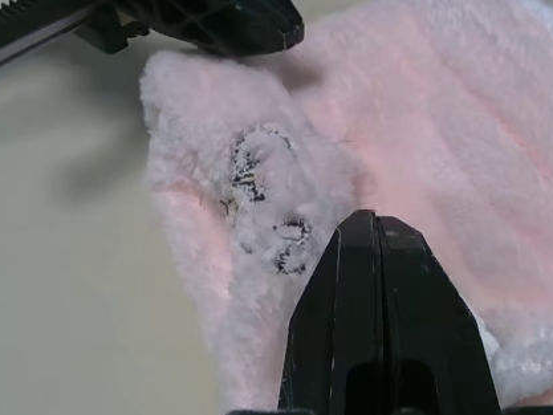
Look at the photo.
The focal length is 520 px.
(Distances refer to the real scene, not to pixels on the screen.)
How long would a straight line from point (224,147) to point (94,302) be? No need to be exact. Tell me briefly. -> Point (224,147) and point (94,302) are 64 mm apart.
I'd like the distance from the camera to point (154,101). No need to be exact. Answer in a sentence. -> The estimated depth of point (154,101) from the camera is 150 mm.
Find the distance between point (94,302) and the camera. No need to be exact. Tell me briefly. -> Point (94,302) has a depth from the camera of 158 mm.
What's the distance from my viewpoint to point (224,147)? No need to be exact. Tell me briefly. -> Point (224,147) appears at a camera distance of 133 mm.
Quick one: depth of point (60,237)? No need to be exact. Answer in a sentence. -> The estimated depth of point (60,237) from the camera is 175 mm.
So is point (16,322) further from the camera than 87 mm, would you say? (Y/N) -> Y
